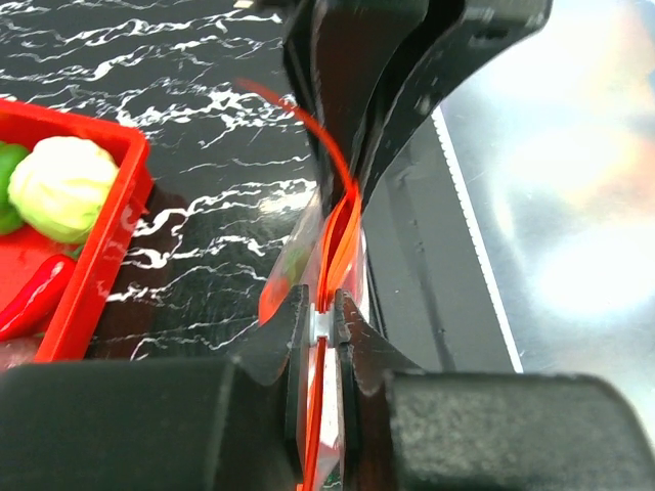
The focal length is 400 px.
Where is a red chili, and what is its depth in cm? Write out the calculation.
Location: (37, 299)
Opposite edges: (22, 288), (49, 311)
Size in pixels = sqrt((49 - 22)^2 + (311 - 288)^2) = 35 px
Real size ≈ 3.1 cm
Distance from the camera = focal length * real size / size in pixels = 400 * 3.1 / 35 = 35.4 cm
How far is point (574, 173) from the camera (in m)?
0.48
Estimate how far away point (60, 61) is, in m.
0.49
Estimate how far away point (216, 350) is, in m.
0.39
